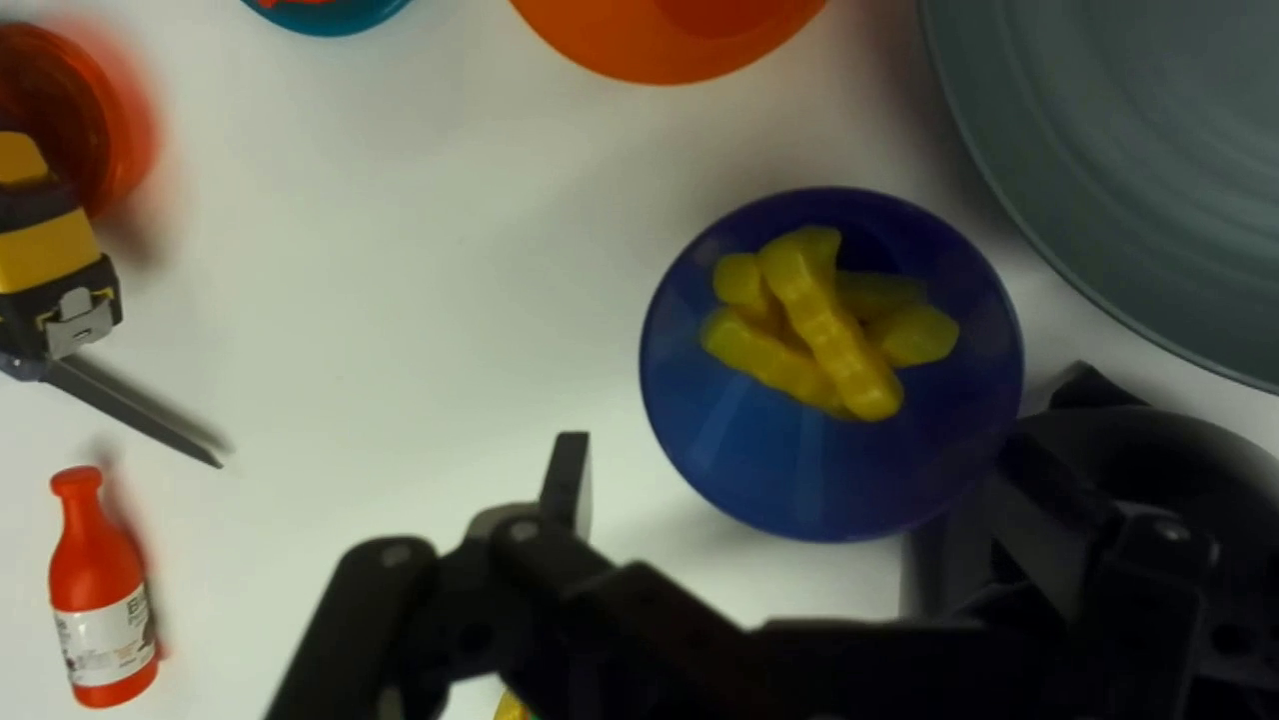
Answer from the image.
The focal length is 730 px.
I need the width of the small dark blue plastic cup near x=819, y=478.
8 centimeters
